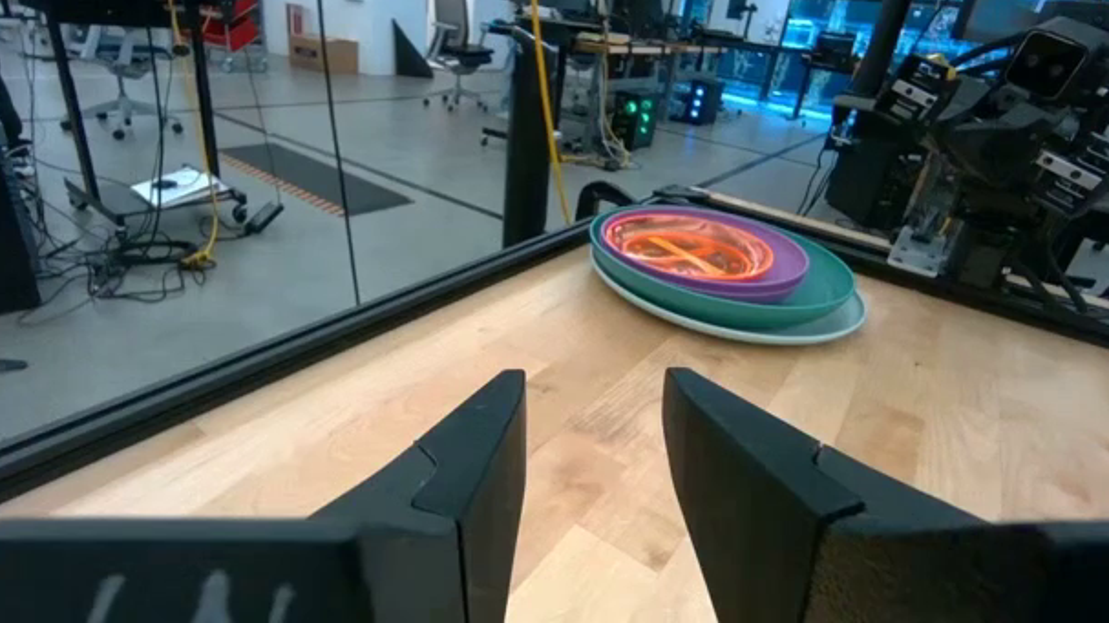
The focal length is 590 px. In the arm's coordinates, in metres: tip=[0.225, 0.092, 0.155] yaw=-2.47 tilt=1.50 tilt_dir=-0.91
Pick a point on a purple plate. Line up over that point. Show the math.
Purple plate: at (760, 291)
Going straight down, the gripper lands: below the image
Gap right in the image ≈ 0.192 m
Gap up in the image ≈ 0.361 m
Image right, in the arm's axes = (cos(yaw), sin(yaw)) = (cos(-2.47), sin(-2.47)) = (-0.783, -0.622)
Image up, in the arm's axes = (-sin(yaw), cos(yaw)) = (0.622, -0.783)
Move = gap right · image right + gap up · image up = 0.192 · (-0.783, -0.622) + 0.361 · (0.622, -0.783) = (0.074, -0.402) m
New position = tip + move = (0.225, 0.092) + (0.074, -0.402) = (0.299, -0.310) m
Length of the move = √(0.074² + (-0.402)²) = 0.409 m
Already lined up (within 0.02 m)? 0.409 ≥ 0.02, so no
